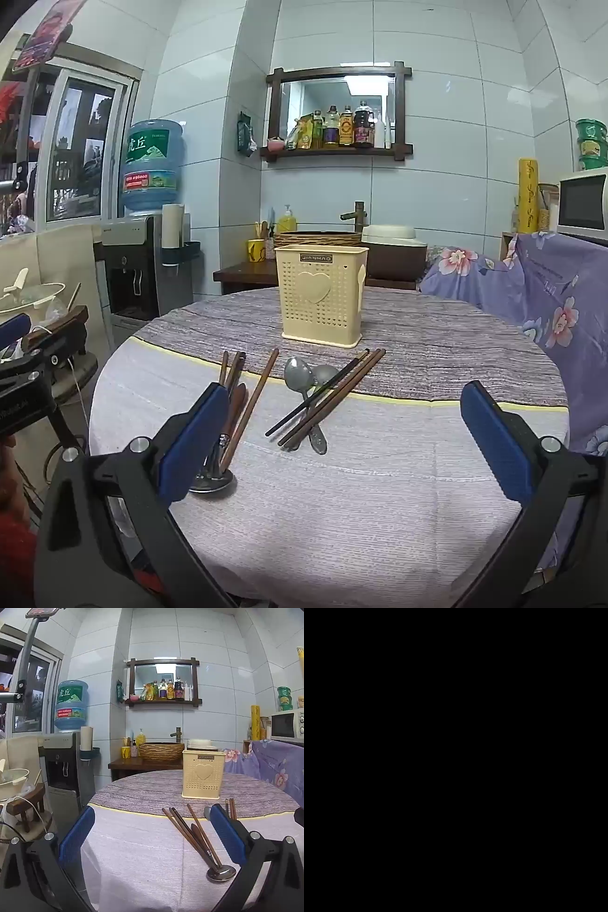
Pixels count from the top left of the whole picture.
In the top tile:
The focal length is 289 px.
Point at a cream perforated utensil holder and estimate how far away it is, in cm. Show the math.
Pixel: (323, 300)
Endpoints: (317, 343), (321, 246)
Span in the image = √((321 − 317)² + (343 − 246)²) = 97 px
True span ≈ 16.0 cm
Depth = focal length × true span / span in the image = 289 × 16.0 / 97 = 47.7 cm
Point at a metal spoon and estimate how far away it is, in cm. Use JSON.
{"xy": [213, 477], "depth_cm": 18.6}
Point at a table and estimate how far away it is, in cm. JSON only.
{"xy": [390, 491], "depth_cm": 19.3}
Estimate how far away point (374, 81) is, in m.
1.18
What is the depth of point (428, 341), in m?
0.48
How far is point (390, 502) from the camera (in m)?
0.18
